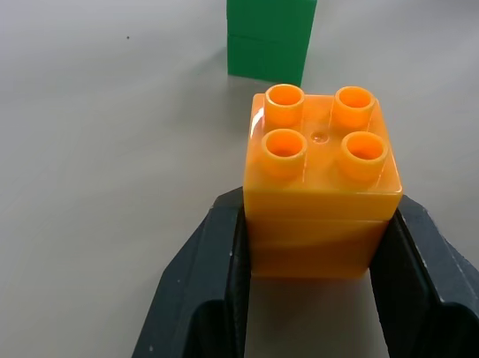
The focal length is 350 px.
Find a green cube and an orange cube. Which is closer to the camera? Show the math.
Green cube: pixel (269, 26), depth ≈ 13.0 cm
Orange cube: pixel (316, 182), depth ≈ 7.1 cm
Compare the depths: 7.1 < 13.0
Answer: orange cube
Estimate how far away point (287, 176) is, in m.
0.071
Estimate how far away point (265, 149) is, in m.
0.070
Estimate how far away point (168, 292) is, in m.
0.061
